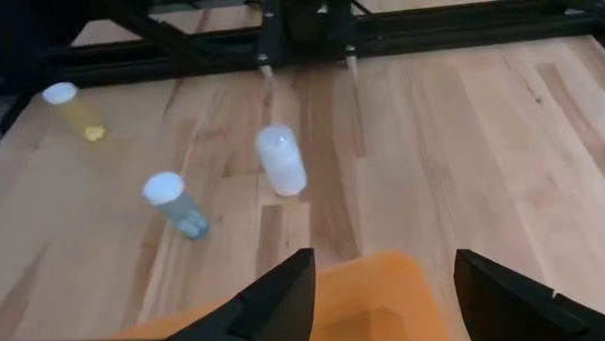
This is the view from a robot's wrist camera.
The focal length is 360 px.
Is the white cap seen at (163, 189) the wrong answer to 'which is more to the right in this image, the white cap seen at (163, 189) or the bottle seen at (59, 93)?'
No.

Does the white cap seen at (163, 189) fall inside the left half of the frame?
Yes.

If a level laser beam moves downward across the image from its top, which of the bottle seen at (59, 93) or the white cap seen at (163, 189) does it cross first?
The bottle.

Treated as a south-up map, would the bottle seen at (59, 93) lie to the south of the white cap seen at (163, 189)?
Yes.

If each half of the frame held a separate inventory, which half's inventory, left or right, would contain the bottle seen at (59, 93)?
Left.

